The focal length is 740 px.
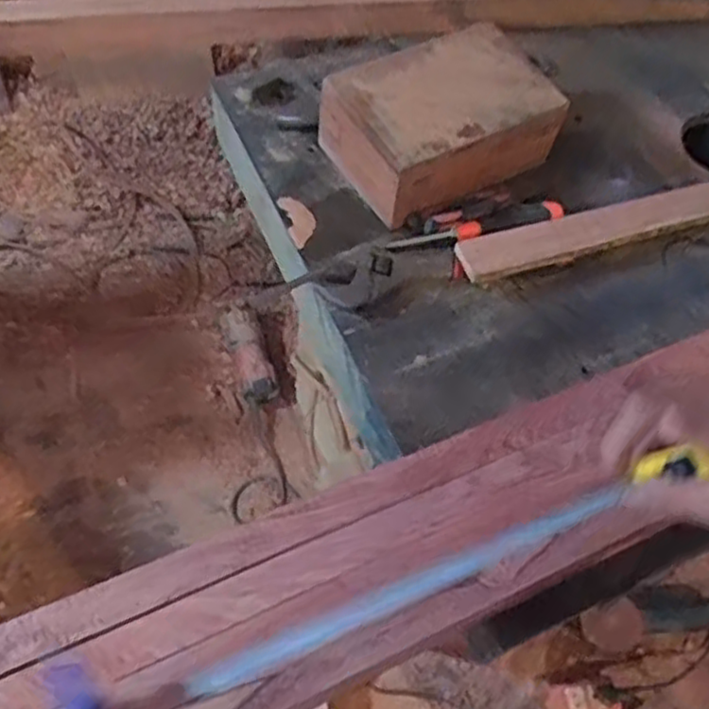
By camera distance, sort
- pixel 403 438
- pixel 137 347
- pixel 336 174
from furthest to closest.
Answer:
pixel 137 347 → pixel 336 174 → pixel 403 438

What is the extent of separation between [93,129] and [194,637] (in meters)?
1.426

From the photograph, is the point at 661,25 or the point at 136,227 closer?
the point at 661,25

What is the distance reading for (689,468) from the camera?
0.441 metres

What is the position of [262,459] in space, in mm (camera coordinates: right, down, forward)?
(-179, 205, 1437)

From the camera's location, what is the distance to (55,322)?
1501 millimetres

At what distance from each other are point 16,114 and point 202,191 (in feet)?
1.392

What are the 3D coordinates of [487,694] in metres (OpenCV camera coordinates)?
(0.224, 0.572, 1.243)

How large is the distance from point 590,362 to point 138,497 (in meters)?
0.956

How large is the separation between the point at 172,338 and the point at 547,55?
0.953m

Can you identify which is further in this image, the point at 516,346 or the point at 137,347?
the point at 137,347

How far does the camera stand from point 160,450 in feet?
4.683

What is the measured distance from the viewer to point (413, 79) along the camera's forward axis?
0.715 meters

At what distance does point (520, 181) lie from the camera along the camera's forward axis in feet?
2.532

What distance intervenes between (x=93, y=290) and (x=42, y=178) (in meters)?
0.308

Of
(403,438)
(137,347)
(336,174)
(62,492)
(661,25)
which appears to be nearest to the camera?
(403,438)

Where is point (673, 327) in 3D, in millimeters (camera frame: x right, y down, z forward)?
(329, -28, 762)

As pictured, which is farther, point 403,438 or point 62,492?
point 62,492

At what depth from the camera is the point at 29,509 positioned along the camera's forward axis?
134.4 cm

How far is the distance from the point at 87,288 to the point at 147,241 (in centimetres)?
17.1

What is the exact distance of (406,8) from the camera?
2.708 feet

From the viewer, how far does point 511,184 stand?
779 millimetres

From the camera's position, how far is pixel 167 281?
5.202 feet
